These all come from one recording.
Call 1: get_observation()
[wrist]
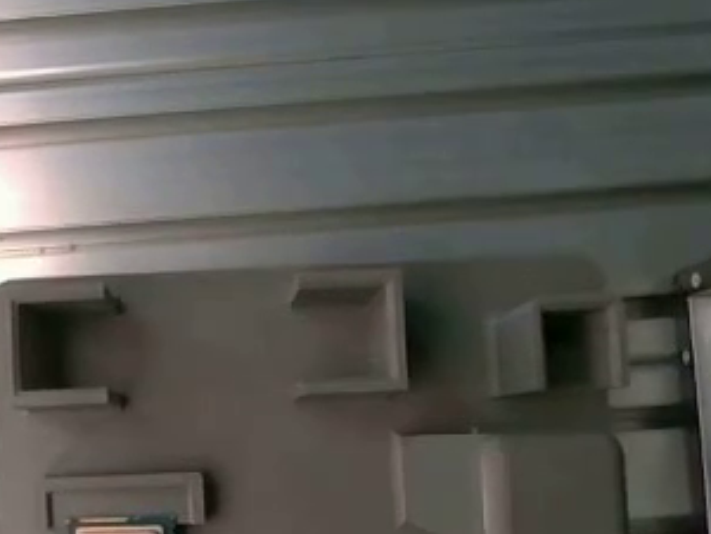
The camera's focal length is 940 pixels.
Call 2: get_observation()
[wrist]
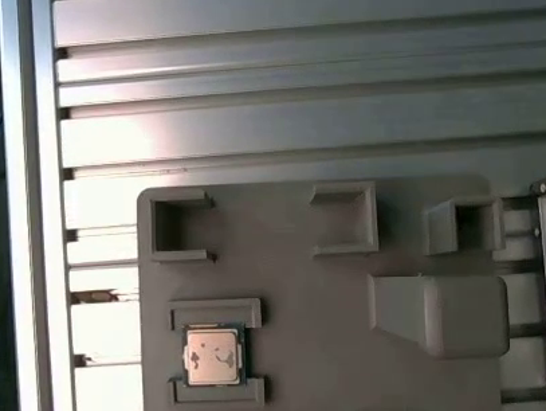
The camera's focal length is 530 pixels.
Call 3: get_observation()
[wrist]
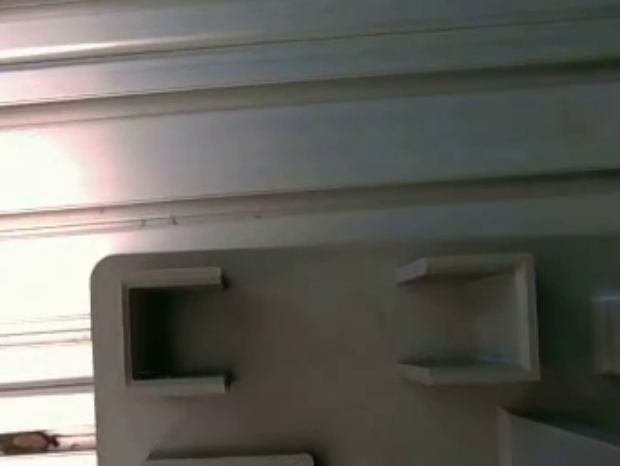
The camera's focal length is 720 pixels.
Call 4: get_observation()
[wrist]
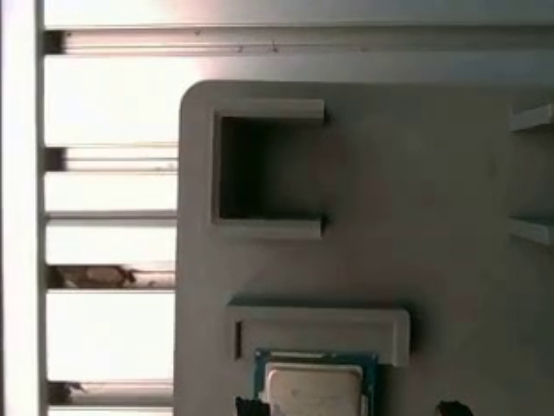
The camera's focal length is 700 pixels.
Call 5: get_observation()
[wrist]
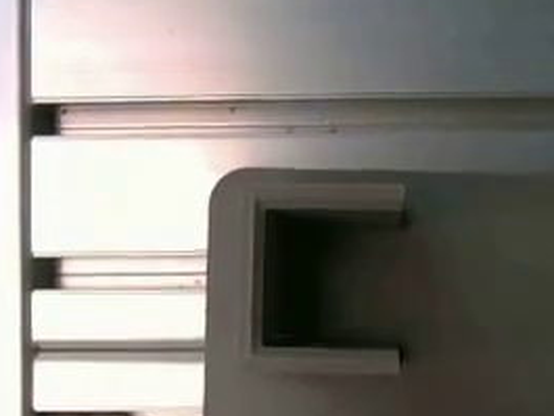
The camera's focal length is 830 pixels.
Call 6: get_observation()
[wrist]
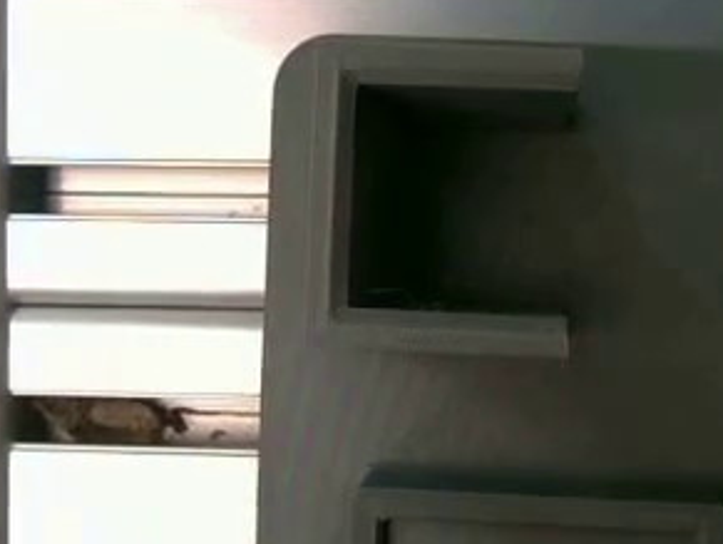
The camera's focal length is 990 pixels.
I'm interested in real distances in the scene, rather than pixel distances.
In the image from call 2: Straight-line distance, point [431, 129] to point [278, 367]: 17.7 cm.
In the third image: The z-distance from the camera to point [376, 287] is 25.6 cm.
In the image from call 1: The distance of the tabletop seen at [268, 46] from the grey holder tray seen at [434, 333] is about 12.1 cm.
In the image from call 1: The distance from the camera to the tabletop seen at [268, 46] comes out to 35.6 cm.
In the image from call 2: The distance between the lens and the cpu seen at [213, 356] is 30.5 cm.
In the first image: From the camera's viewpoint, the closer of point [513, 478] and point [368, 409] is point [513, 478].
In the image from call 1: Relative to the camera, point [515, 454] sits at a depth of 19.6 cm.
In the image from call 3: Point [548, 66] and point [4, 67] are 19.8 cm apart.
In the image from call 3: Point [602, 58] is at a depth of 28.1 cm.
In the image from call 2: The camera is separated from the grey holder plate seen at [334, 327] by 32.2 cm.
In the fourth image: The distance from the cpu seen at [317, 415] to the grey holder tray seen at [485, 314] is 6.3 cm.
